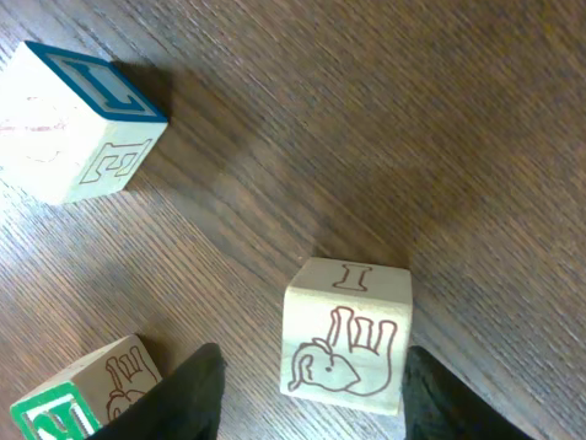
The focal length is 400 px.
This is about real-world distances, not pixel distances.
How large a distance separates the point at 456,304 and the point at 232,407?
3.38 inches

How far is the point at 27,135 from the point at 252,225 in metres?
0.065

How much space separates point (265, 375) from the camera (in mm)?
137

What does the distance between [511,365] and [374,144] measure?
0.253 feet

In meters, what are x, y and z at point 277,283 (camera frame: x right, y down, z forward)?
(-0.005, 0.020, 0.129)

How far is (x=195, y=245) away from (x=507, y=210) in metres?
0.096

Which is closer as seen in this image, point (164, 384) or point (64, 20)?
point (164, 384)

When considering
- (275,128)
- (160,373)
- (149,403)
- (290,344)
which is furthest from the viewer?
(160,373)

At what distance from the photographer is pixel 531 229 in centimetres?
10.7

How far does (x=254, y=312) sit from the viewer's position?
0.438 ft

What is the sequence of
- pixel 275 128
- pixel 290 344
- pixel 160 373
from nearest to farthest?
1. pixel 290 344
2. pixel 275 128
3. pixel 160 373

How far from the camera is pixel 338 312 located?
94mm

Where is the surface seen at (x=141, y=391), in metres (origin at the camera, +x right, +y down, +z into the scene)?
(-0.051, 0.059, 0.138)

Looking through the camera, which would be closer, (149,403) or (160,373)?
(149,403)

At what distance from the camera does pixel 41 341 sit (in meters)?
0.161

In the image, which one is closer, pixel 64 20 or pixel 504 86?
pixel 504 86

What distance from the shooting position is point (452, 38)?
103 millimetres

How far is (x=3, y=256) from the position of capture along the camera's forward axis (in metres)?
0.157

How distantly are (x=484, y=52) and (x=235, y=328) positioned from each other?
0.370ft

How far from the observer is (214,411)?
8.8cm

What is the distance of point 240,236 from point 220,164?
0.024m

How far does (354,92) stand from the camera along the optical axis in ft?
0.368

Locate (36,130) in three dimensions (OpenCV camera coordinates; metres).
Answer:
(-0.066, -0.023, 0.105)
